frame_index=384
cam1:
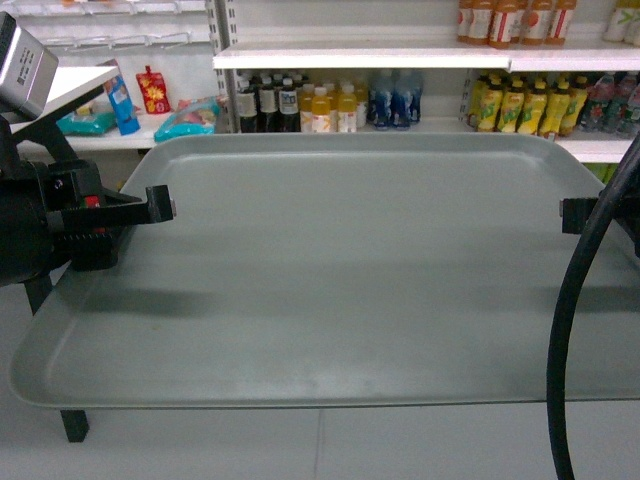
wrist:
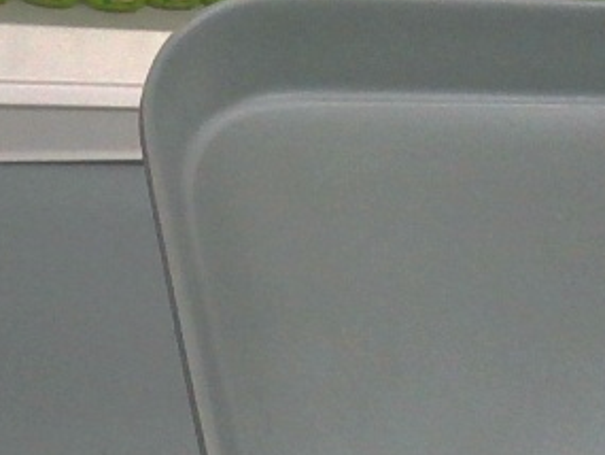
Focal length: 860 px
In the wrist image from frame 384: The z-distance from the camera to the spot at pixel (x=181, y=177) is 5.2 inches.
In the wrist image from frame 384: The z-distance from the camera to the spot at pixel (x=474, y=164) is 6.4 inches.
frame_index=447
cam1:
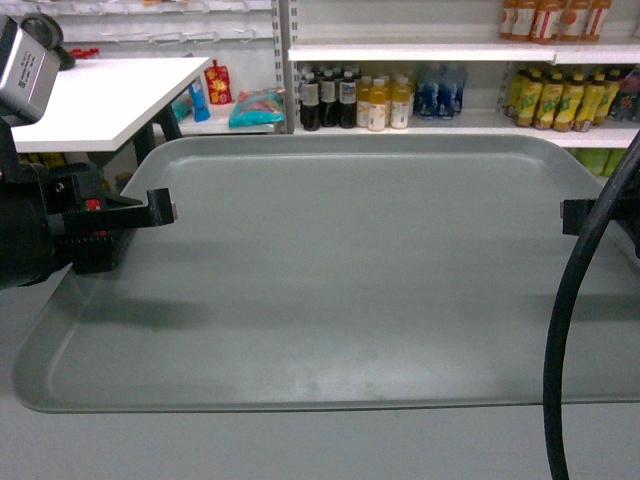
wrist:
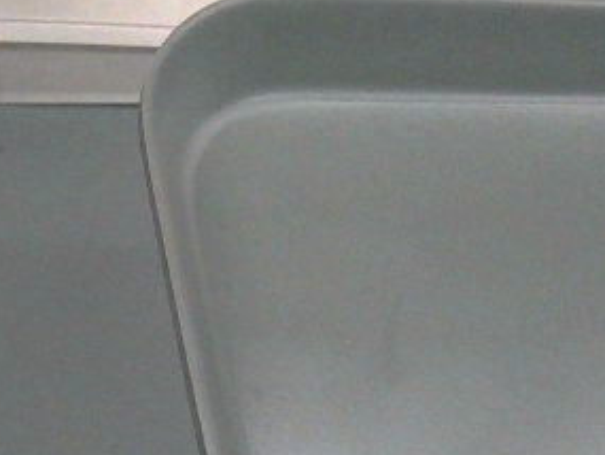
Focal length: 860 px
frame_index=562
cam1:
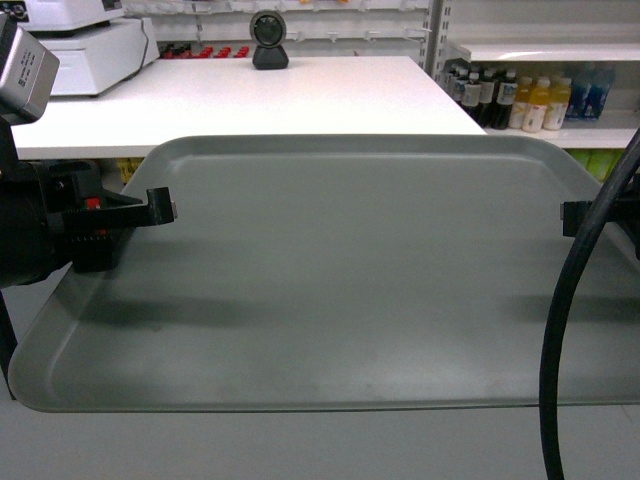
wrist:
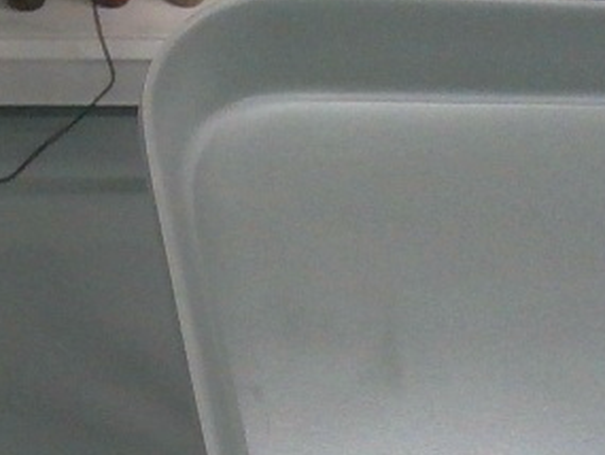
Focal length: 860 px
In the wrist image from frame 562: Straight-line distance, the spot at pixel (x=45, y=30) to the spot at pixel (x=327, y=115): 50.3 inches.
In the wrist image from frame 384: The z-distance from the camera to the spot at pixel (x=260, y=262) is 5.3 inches.
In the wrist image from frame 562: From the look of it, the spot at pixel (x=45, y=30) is 52.8 inches from the camera.
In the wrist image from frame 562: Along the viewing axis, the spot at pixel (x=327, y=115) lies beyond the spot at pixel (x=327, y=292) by 1.1 inches.
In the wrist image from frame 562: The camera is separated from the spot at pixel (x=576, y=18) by 7.2 inches.
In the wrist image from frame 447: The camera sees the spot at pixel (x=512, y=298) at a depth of 5.5 inches.
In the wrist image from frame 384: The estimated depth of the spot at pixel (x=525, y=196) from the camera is 6.3 inches.
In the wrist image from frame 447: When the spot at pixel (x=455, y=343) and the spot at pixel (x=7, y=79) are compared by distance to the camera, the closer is the spot at pixel (x=455, y=343).
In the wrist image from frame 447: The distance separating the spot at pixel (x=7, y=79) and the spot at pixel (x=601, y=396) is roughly 55.5 inches.
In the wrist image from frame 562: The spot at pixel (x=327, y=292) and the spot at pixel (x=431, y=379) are 0.8 inches apart.
